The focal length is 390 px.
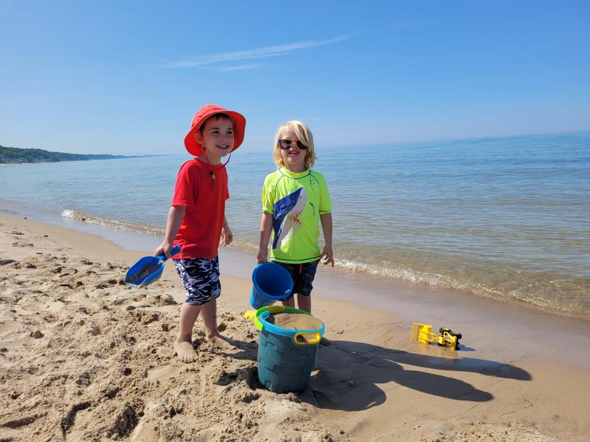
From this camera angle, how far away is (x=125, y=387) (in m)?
2.52

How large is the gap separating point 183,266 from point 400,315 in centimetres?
242

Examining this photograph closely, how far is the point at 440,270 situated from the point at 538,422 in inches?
129

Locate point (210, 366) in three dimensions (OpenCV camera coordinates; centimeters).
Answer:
(-61, 105, 279)

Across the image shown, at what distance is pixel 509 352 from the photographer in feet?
10.9

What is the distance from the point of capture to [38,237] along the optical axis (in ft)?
25.6

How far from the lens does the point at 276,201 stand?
3150 mm

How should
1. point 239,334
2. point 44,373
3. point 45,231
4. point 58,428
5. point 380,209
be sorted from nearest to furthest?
1. point 58,428
2. point 44,373
3. point 239,334
4. point 45,231
5. point 380,209

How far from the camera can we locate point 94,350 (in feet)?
9.75

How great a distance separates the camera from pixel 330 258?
3.28m

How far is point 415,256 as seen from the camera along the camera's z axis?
6.18m

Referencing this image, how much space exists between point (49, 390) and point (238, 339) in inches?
55.3

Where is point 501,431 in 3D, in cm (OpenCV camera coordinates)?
(119, 121, 223)

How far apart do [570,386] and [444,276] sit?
8.41ft

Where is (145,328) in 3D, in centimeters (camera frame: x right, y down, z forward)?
(-133, 96, 346)

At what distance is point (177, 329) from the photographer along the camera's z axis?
3.45 meters

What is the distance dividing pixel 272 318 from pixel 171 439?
935mm

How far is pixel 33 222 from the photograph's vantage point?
1015 cm

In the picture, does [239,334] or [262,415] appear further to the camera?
[239,334]

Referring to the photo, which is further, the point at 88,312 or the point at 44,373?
the point at 88,312

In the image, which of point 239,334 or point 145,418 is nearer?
point 145,418

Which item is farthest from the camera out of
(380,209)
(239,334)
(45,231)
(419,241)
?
(380,209)

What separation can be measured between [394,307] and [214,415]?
2.71m
